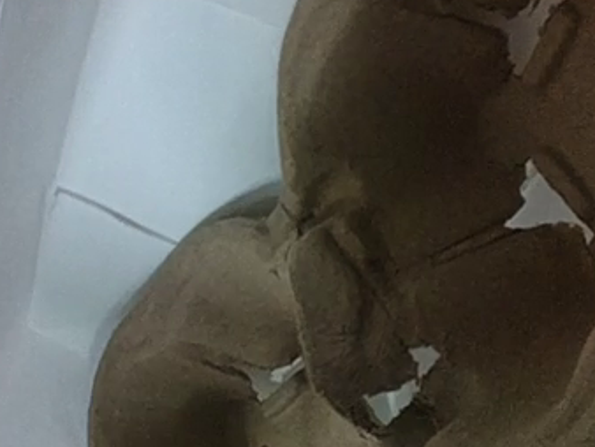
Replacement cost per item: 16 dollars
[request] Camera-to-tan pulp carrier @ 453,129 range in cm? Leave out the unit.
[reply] 11.8
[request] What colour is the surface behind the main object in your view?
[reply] White or pale bluish-grey
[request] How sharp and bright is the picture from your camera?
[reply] Rather dim and slightly blurry
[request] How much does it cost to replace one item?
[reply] 16 dollars
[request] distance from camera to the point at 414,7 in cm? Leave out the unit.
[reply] 11.1
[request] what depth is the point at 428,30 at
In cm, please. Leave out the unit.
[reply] 11.2
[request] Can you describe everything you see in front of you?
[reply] A brown, moulded object with rounded lobes and several ragged openings fills much of the view, mostly towards the right and bottom. Pale material shows through the openings. Behind it is a white or pale grey surface with a thin dark line on the left.
